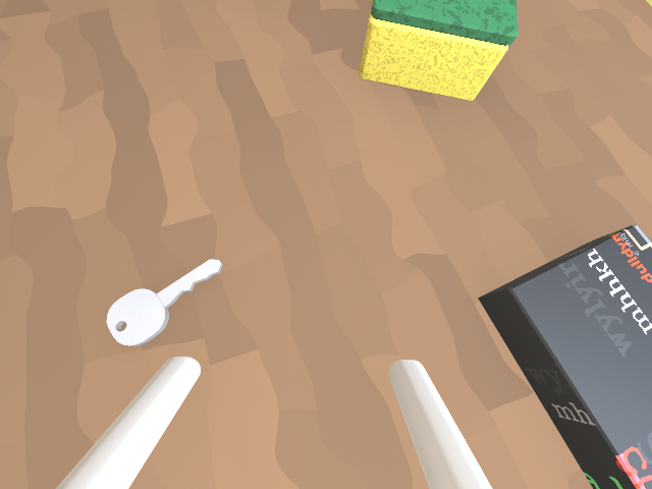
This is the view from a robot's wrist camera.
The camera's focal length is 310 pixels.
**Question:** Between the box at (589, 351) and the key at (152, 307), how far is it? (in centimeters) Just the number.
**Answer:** 16.5

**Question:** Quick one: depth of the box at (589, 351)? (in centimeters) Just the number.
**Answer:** 11.0

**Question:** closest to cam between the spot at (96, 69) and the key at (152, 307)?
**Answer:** key at (152, 307)

